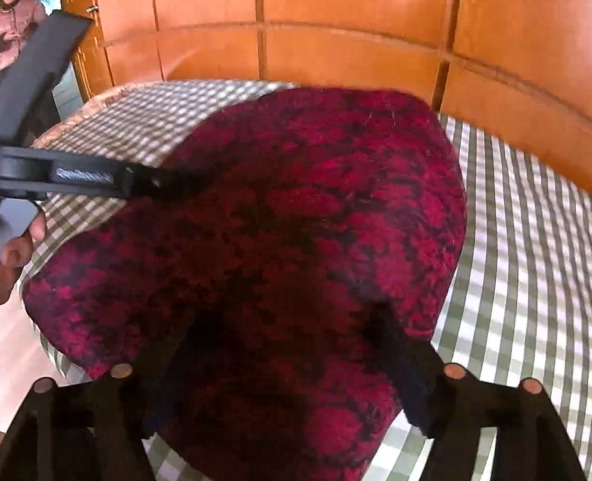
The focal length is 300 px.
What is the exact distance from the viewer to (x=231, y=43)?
59.3 centimetres

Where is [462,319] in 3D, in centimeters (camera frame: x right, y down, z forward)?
(13.6, 6.4, 20.5)

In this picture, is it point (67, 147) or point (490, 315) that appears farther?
point (67, 147)

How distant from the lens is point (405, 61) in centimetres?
44.9

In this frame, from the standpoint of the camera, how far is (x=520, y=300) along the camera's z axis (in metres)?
0.21

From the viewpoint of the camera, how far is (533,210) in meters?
0.31

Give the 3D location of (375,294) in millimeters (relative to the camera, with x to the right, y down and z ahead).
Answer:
(32, 21, 113)

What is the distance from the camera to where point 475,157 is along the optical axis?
38.4 centimetres

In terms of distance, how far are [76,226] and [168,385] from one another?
30.0 centimetres

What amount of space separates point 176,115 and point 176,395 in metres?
0.51

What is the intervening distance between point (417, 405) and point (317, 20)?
63.3 cm

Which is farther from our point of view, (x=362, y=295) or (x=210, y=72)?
(x=210, y=72)

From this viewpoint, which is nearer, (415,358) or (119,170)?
(415,358)

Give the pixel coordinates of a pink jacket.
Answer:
(10, 32)

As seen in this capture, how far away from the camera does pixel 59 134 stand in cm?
45.6

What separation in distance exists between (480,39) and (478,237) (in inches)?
14.60

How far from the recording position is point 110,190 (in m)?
0.13

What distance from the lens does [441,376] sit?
0.07 meters
